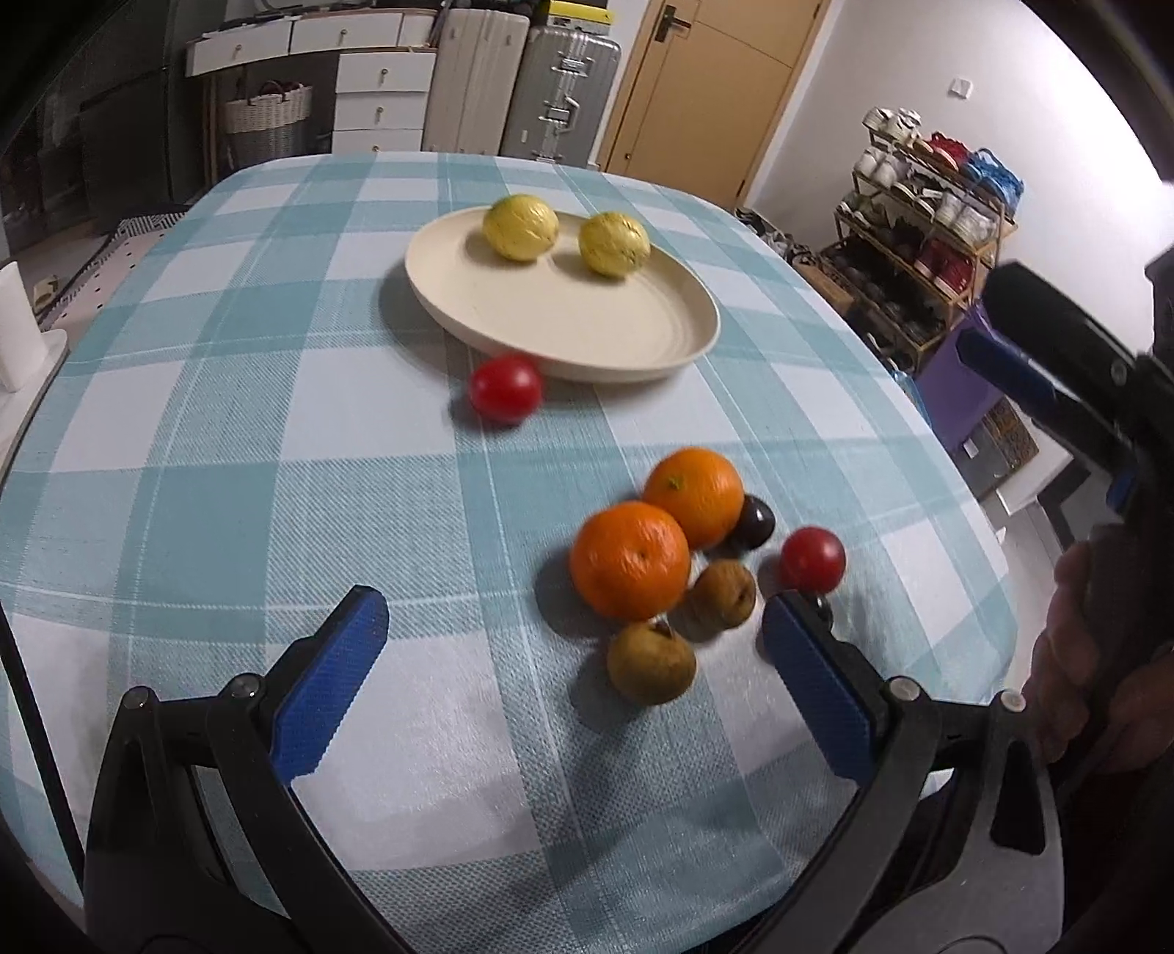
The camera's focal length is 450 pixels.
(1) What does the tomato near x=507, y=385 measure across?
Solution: 3.6 centimeters
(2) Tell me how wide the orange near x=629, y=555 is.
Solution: 4.5 centimeters
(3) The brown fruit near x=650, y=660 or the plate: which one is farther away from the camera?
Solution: The plate
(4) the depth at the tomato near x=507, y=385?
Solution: 21.0 centimeters
